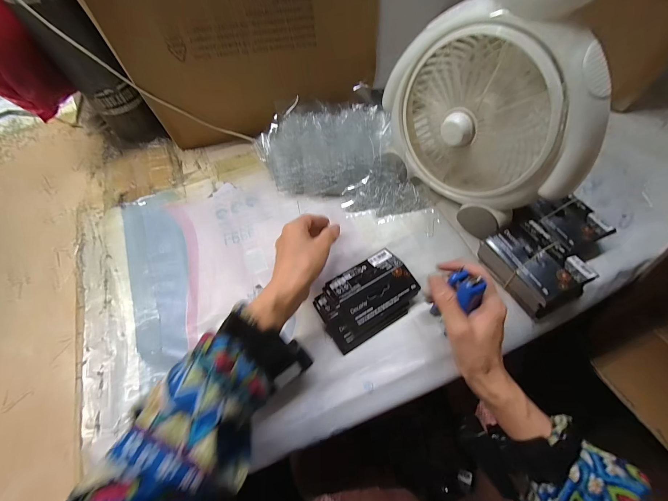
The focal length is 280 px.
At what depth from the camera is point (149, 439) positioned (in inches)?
7.50

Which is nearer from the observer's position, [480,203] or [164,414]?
[164,414]

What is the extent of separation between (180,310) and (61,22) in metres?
0.405

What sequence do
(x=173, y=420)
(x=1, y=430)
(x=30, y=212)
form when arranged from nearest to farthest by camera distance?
(x=173, y=420) → (x=1, y=430) → (x=30, y=212)

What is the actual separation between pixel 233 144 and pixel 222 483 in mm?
491

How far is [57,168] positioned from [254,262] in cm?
43.2

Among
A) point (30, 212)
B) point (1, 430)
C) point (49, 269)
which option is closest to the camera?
point (1, 430)

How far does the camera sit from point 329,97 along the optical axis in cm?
48.8

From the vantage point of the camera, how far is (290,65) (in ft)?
1.417

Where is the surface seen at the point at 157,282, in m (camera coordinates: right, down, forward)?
(-0.252, 0.046, 0.400)

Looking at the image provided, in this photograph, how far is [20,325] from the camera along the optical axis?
372 mm

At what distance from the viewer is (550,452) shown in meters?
0.257

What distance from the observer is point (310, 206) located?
44.9 centimetres

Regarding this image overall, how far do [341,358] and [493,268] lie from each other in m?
0.232

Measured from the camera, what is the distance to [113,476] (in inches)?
6.80

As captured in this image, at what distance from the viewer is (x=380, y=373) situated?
325 millimetres

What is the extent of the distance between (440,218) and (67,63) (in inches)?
23.55

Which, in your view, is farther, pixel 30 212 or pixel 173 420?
pixel 30 212

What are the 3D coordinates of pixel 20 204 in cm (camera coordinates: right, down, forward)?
(-52.8, -7.7, 47.3)

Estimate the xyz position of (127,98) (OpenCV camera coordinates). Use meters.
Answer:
(-0.346, -0.255, 0.470)

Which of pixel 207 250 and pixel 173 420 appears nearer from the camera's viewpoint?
pixel 173 420

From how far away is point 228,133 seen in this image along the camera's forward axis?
0.496 m

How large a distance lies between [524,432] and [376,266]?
0.225 m
